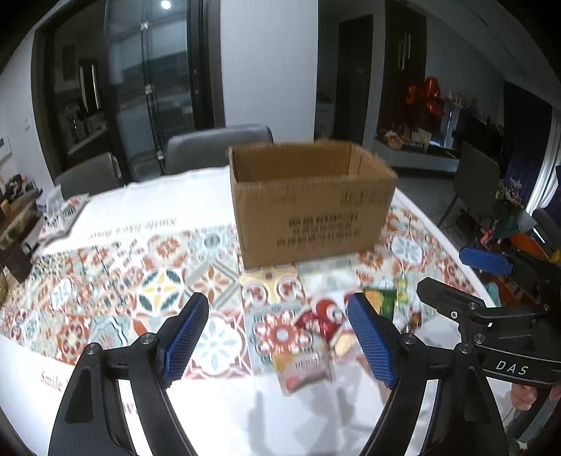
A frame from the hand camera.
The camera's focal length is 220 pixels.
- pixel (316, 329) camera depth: 24.7 cm.
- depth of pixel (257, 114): 120.8 cm.
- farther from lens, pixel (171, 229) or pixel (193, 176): Pixel (193, 176).
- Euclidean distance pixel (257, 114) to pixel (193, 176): 86.2 cm.
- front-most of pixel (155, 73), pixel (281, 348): Pixel (281, 348).
